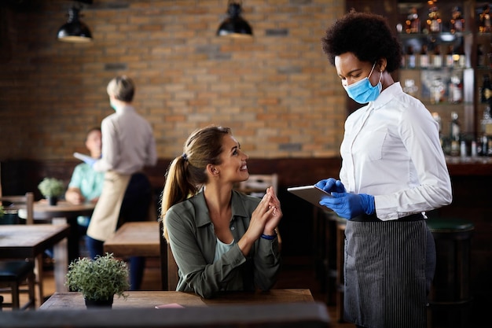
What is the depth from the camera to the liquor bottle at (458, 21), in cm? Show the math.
Edges: (457, 6), (457, 32)
True size across the line of sight ≈ 20.9 cm
Size in the image = 32 - 6 = 26 px
Focal length ≈ 610 px
Depth = focal length · true size / size in the image = 610 · 20.9 / 26 = 490.3 cm
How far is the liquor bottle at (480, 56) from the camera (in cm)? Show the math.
Edges: (480, 44), (480, 66)
True size across the line of sight ≈ 17.8 cm
Size in the image = 66 - 44 = 22 px
Depth = focal length · true size / size in the image = 610 · 17.8 / 22 = 493.5 cm
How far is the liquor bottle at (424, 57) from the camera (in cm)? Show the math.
Edges: (423, 44), (425, 67)
True size across the line of sight ≈ 19.1 cm
Size in the image = √((425 - 423)² + (67 - 44)²) = 23 px
Depth = focal length · true size / size in the image = 610 · 19.1 / 23 = 506.6 cm
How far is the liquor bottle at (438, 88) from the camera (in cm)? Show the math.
Edges: (437, 77), (437, 103)
True size across the line of sight ≈ 21.6 cm
Size in the image = 103 - 77 = 26 px
Depth = focal length · true size / size in the image = 610 · 21.6 / 26 = 506.8 cm
